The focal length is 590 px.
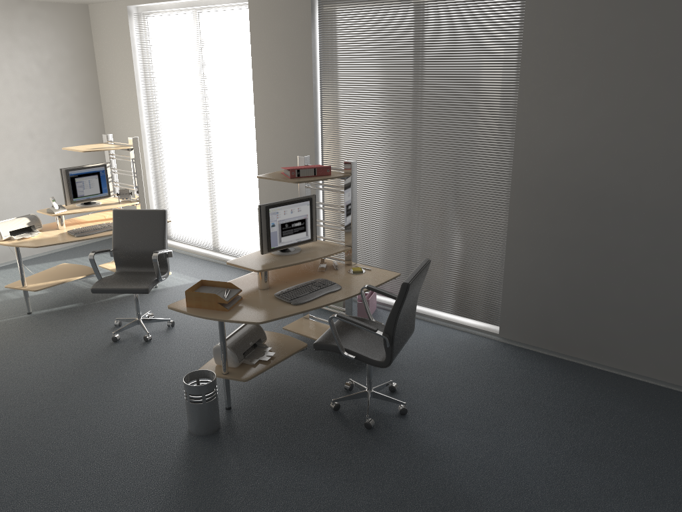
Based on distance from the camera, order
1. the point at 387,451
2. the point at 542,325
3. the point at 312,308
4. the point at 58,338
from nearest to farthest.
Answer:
the point at 387,451, the point at 312,308, the point at 542,325, the point at 58,338

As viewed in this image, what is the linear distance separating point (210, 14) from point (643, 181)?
4.69 m

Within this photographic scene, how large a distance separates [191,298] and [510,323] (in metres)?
2.65

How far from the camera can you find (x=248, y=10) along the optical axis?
19.4 feet

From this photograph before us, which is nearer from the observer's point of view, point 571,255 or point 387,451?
point 387,451

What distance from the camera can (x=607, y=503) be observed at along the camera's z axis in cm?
321

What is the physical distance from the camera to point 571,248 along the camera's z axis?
4.51 metres

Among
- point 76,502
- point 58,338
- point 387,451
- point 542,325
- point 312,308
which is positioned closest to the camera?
point 76,502

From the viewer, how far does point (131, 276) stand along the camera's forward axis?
203 inches

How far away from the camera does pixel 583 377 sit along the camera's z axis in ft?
14.7

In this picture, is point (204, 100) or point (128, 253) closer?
point (128, 253)

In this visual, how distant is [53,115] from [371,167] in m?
4.30

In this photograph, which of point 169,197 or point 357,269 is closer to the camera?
point 357,269

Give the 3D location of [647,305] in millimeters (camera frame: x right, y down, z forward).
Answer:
(2217, 359, 4278)

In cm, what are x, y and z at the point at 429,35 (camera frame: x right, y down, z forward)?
(73, -180, 482)

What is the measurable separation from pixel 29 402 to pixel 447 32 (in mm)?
4214

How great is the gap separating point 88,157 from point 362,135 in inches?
164

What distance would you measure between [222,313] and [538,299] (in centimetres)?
254

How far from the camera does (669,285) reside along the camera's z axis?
415 centimetres

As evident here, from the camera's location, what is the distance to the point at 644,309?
430 cm

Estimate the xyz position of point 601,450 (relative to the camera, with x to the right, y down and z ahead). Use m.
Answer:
(1.61, 1.20, 3.64)

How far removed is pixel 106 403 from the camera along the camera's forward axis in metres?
4.21

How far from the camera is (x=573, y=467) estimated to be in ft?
11.5
